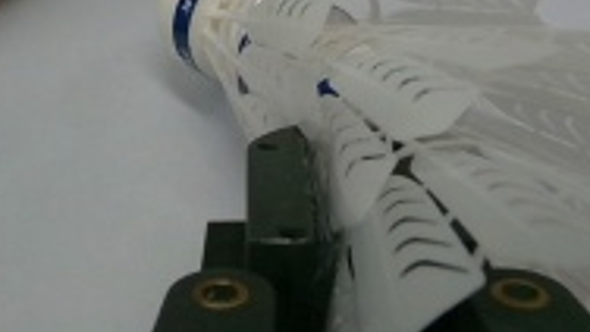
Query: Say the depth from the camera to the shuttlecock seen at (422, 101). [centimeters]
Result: 11.4 centimeters or so.
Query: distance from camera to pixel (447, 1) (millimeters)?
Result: About 162 millimeters.
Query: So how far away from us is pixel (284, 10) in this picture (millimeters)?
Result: 127 millimeters.
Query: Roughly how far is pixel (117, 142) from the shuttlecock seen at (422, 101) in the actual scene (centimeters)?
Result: approx 7.2 centimeters
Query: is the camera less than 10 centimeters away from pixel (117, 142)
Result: No
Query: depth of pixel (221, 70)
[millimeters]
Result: That's 132 millimeters.
